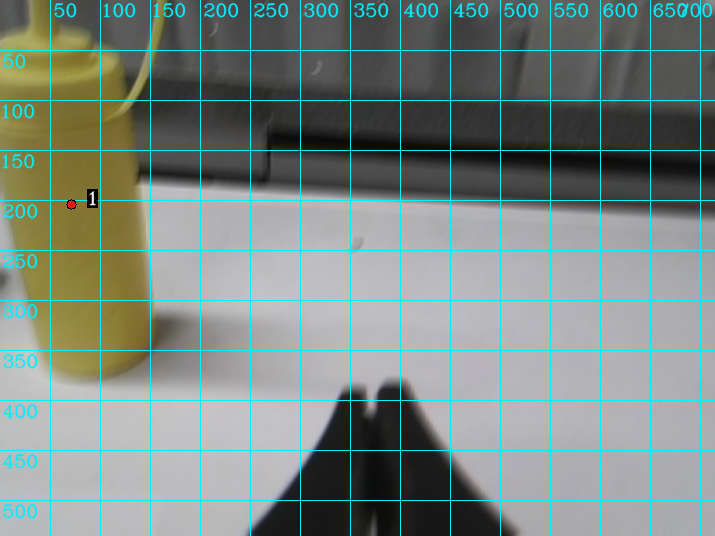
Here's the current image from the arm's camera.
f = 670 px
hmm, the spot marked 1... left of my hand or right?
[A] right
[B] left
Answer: B
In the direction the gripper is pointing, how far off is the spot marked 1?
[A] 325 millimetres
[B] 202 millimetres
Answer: B
